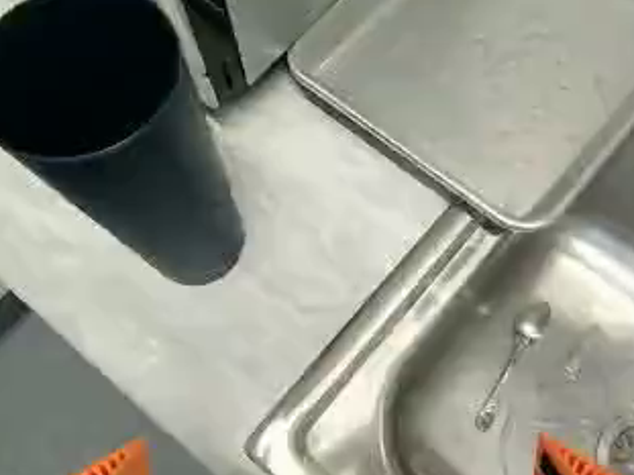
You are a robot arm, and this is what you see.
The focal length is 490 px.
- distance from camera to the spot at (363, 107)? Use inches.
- Roughly 15.9 in.
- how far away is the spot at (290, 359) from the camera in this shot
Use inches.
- Approximately 12.7 in.
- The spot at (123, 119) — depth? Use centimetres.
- Depth: 29.4 cm.
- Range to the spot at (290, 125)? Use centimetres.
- 40.1 cm or so.
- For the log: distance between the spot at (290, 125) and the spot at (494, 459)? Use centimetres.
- About 38.7 cm, straight-line.
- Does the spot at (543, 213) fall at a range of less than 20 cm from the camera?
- No
